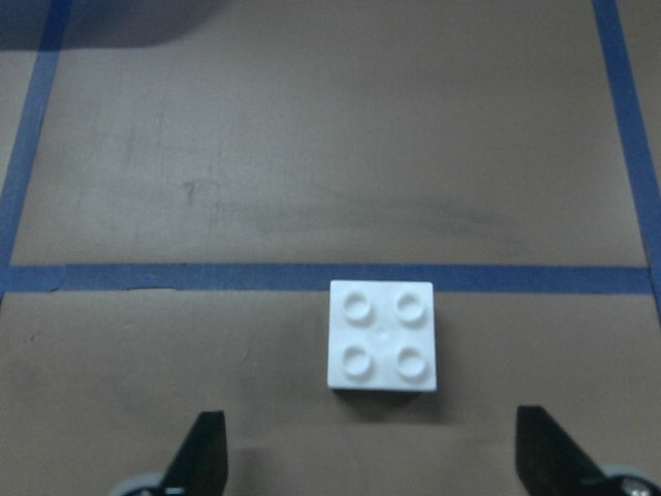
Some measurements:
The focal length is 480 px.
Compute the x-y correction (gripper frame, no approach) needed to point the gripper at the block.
3 mm right, then 29 mm up
